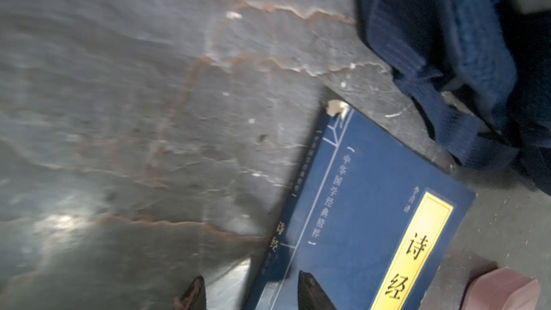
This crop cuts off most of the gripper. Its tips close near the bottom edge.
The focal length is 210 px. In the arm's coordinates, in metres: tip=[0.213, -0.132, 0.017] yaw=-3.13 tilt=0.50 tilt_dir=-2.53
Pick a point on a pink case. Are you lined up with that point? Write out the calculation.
Pink case: at (500, 300)
Spot straight below the gripper: (243, 280)
Error right in the picture ≈ 0.240 m
Error up in the picture ≈ -0.076 m
Picture right, in the arm's axes = (cos(yaw), sin(yaw)) = (cos(-3.13), sin(-3.13)) = (-1.000, -0.012)
Picture up, in the arm's axes = (-sin(yaw), cos(yaw)) = (0.012, -1.000)
Move = error right × picture right + error up × picture up = 0.240 × (-1.000, -0.012) + (-0.076) × (0.012, -1.000) = (-0.241, 0.073) m
Target = tip + move = (0.213, -0.132) + (-0.241, 0.073) = (-0.028, -0.059) m
Length of the move = √((-0.241)² + 0.073²) = 0.252 m
Lined up (within 0.02 m)? 0.252 ≥ 0.02, so no
